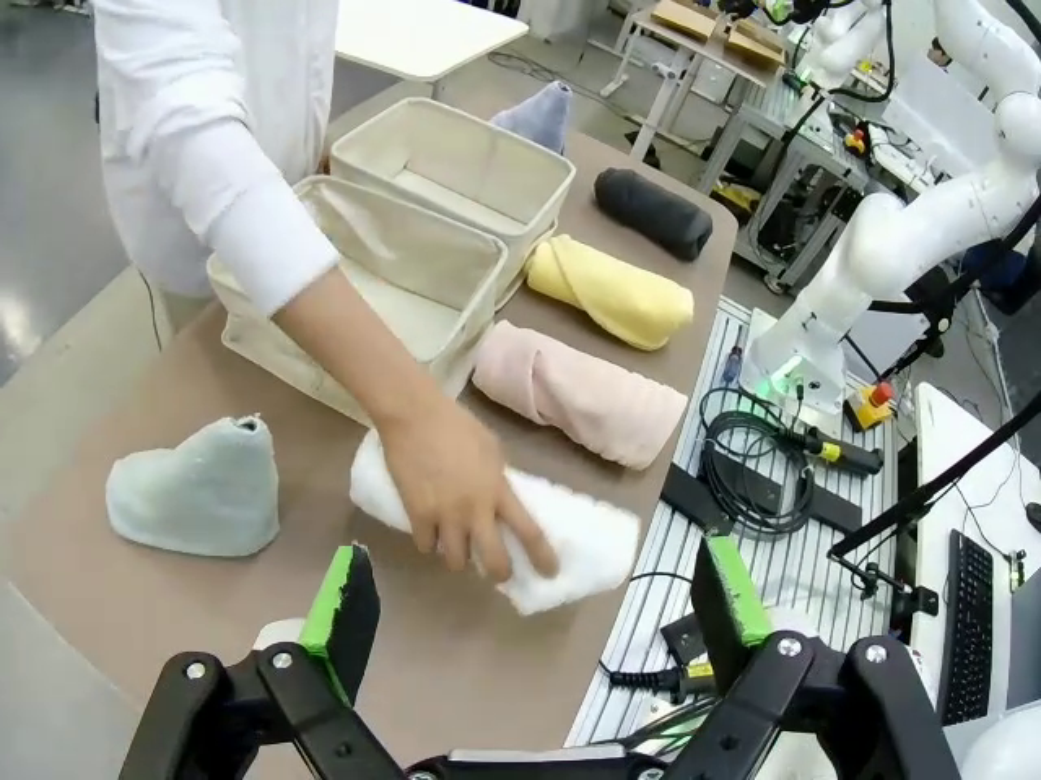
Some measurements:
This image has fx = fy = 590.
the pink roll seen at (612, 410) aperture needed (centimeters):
8.8
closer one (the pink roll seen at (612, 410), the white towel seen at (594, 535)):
white towel
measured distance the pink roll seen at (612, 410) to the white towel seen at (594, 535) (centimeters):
18.9
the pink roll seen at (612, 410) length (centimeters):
23.4
